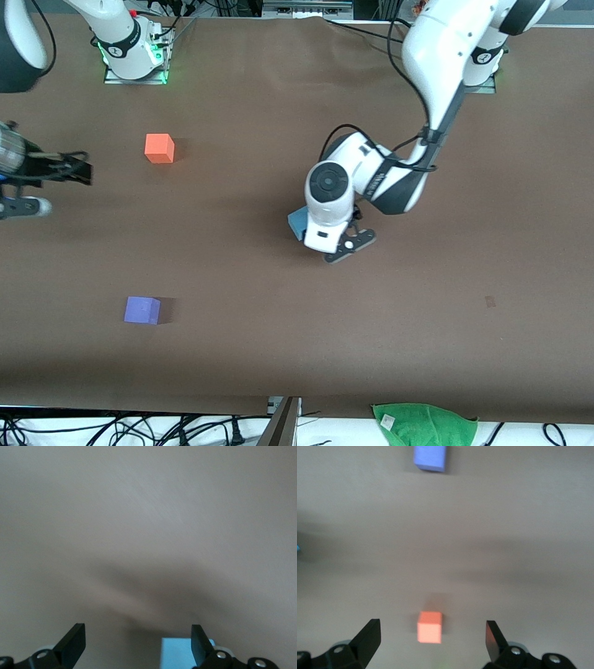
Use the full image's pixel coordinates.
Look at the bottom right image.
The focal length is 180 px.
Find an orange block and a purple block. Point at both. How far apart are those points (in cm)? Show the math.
Orange block: pixel (430, 626), depth ~ 49.4 cm
Purple block: pixel (430, 457), depth ~ 36.3 cm
Gap in the image plane ~ 39.3 cm
Depth gap = 49.4 - 36.3 = 13.1 cm
Distance = sqrt(gap in the image plane**2 + depth gap**2) = sqrt(39.3**2 + 13.1**2) = 41.4 cm
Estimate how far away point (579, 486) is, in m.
0.438
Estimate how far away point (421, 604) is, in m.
0.538
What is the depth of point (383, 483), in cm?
43.7
